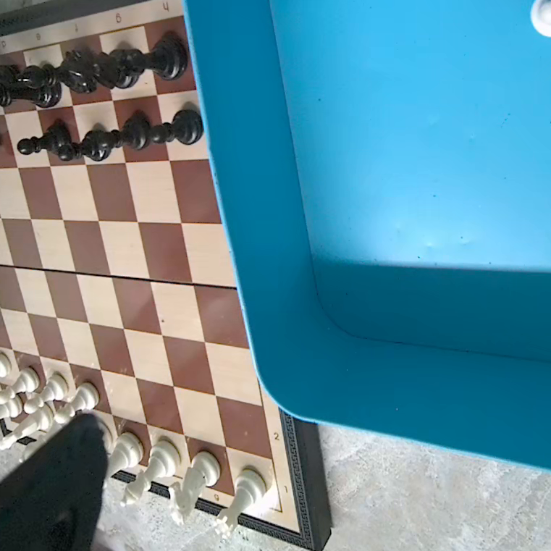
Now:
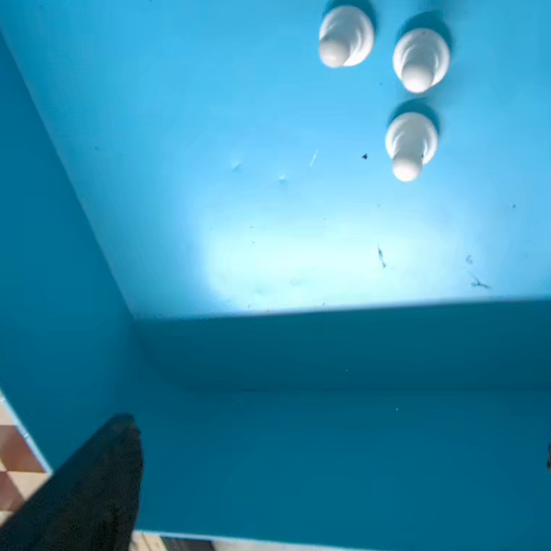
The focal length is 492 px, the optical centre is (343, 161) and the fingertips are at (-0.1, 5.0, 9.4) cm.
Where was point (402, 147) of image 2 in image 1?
out of view
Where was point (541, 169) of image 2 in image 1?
out of view
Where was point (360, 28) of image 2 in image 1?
out of view
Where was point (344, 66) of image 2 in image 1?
[550, 36]
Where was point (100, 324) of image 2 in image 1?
[290, 258]
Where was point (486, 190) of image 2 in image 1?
out of view
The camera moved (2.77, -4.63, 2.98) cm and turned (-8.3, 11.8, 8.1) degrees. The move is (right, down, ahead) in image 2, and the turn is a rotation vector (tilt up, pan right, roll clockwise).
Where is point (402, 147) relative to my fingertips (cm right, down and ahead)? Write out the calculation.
Same point in image 1: out of view, so can't triangulate
Depth ~ 13.7 cm
Right of the camera = (x - centre x) * depth / focal length = (402 - 343) * 13.7 / 492 = 1.6 cm
Down from the camera = (y - centre y) * depth / focal length = (147 - 161) * 13.7 / 492 = -0.4 cm
From the fingertips = (right, down, depth) - fingertips = (1.6, -0.4, 13.7) - (-0.1, 5.0, 9.4) = (1.7, -5.4, 4.3) cm
Between the fingers? no
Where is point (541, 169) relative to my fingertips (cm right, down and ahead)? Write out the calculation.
Same point in image 1: out of view, so can't triangulate
Depth ~ 14.6 cm
Right of the camera = (x - centre x) * depth / focal length = (541 - 343) * 14.6 / 492 = 5.9 cm
Down from the camera = (y - centre y) * depth / focal length = (169 - 161) * 14.6 / 492 = 0.2 cm
From the fingertips = (right, down, depth) - fingertips = (5.9, 0.2, 14.6) - (-0.1, 5.0, 9.4) = (6.0, -4.8, 5.2) cm
Between the fingers? no
